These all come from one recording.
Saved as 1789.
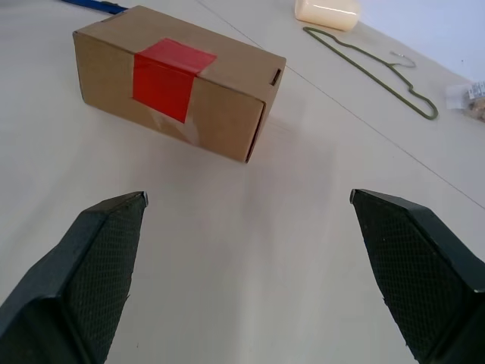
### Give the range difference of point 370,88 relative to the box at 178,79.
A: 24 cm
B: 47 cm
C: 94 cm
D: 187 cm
A

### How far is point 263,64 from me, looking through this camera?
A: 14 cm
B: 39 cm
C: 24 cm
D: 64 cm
C

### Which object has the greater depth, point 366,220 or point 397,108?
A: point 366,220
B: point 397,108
B

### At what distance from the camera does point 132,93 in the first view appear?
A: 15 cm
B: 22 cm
B

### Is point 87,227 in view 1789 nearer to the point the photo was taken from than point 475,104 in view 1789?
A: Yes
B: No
A

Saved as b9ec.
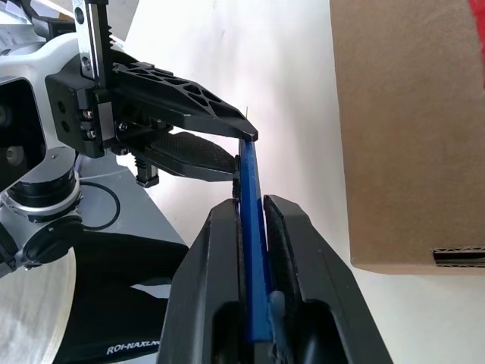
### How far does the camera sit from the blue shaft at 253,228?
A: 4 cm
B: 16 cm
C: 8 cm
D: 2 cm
C

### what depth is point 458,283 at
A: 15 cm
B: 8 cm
A

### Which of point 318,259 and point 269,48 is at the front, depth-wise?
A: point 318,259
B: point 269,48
A

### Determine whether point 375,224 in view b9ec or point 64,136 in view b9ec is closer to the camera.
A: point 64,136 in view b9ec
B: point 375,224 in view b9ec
B

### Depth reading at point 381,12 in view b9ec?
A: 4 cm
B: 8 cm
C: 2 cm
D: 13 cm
D

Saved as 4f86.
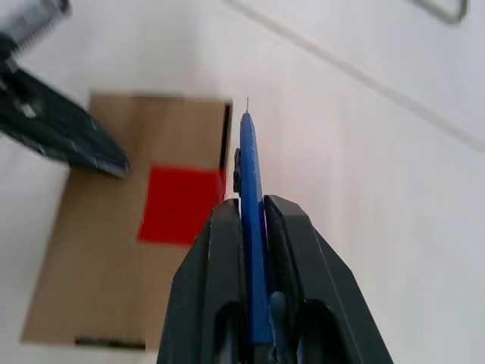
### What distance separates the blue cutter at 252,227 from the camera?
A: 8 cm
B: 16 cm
A

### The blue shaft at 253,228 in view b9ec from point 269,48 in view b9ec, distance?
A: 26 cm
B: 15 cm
A

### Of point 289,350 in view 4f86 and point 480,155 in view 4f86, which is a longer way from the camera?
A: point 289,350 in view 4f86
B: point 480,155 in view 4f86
B

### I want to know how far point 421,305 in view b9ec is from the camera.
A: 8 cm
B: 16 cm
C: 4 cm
B

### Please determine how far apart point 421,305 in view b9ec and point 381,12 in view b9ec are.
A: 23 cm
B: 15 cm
B

